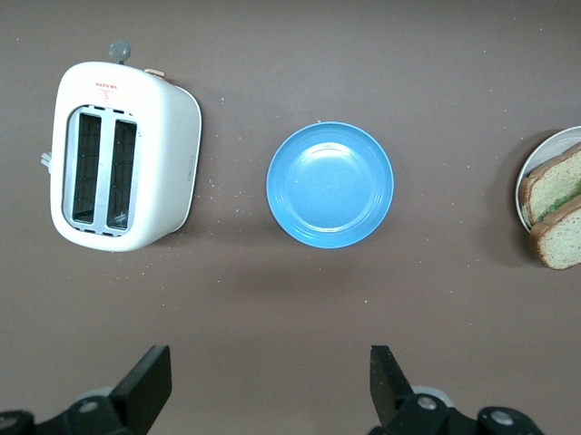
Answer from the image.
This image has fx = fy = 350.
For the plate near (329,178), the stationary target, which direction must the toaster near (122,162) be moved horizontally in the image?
right
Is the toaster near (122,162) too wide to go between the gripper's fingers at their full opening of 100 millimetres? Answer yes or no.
yes
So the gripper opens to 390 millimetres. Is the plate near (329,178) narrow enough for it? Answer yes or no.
yes
